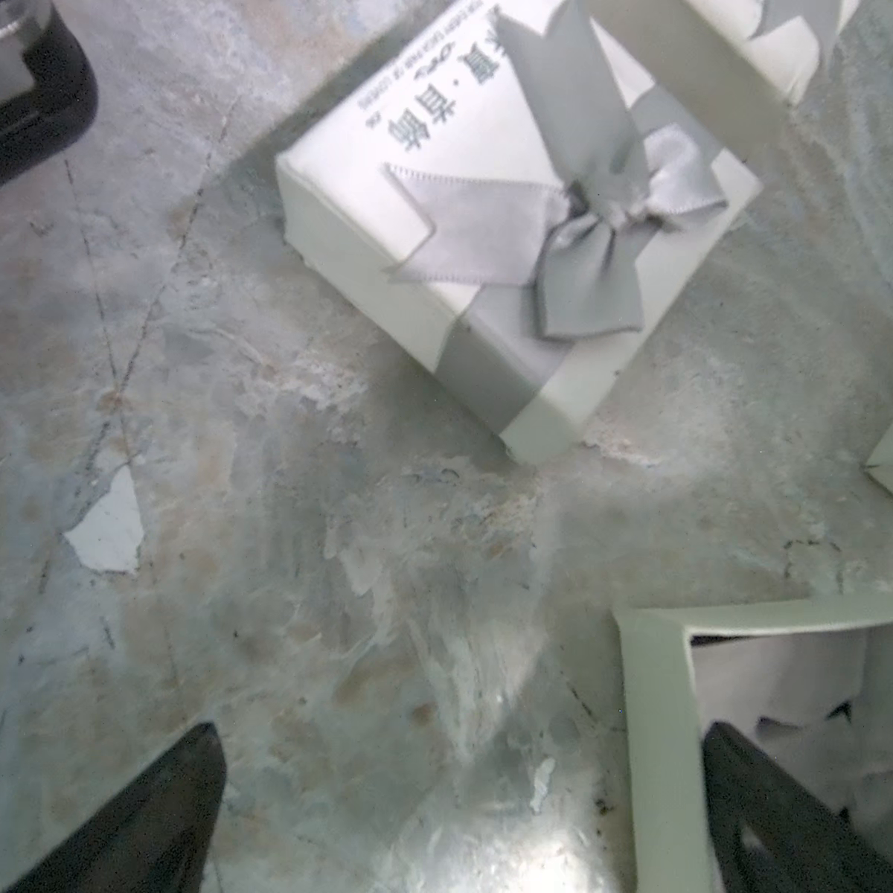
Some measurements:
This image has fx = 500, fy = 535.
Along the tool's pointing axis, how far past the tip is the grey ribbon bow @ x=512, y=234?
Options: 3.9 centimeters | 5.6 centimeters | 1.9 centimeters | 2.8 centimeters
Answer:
3.9 centimeters
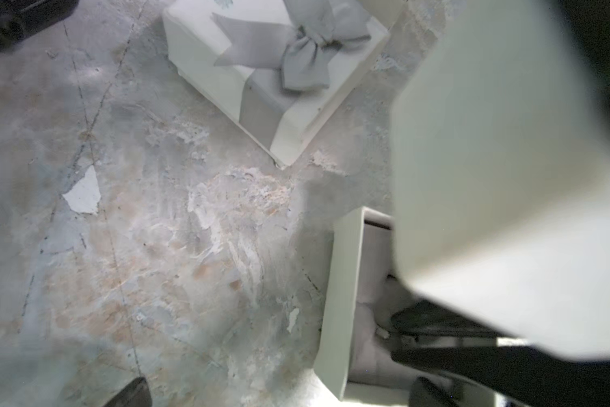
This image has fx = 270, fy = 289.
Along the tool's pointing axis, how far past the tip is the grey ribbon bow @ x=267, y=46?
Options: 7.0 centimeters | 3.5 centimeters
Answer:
7.0 centimeters
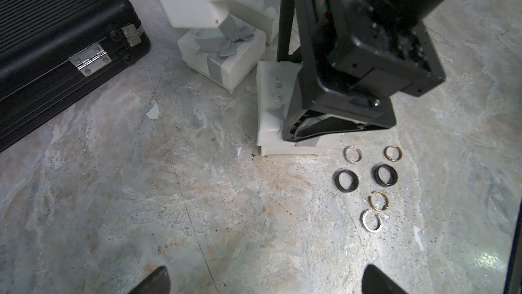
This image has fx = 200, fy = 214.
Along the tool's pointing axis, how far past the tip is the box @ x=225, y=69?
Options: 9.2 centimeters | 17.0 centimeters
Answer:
17.0 centimeters
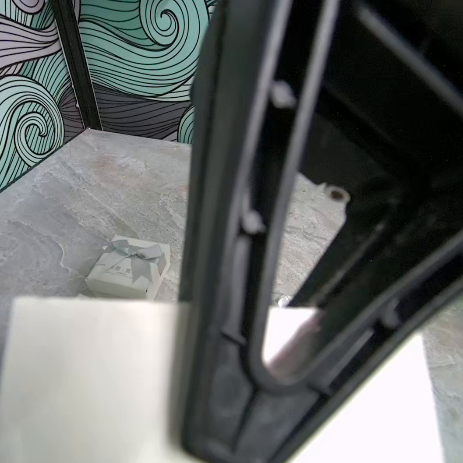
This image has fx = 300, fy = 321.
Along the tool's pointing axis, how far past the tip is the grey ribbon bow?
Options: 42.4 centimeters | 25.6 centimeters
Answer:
25.6 centimeters
